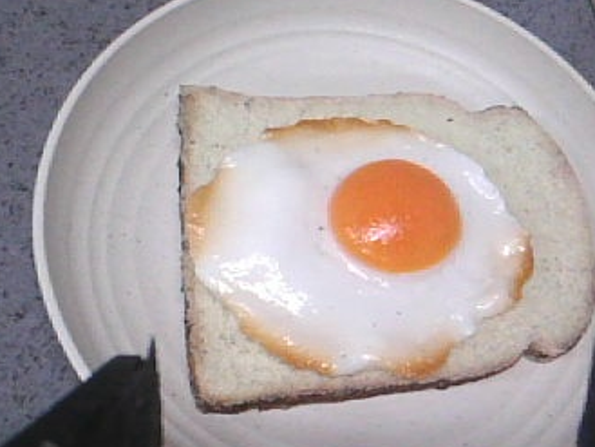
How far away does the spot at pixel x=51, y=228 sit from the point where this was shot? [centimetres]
26.3
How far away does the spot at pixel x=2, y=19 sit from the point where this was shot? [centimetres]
32.7
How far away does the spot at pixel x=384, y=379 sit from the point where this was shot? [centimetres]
25.9
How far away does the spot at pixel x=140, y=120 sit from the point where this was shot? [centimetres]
30.2
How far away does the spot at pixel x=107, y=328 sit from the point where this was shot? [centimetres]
26.3
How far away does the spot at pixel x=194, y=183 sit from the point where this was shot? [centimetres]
27.5
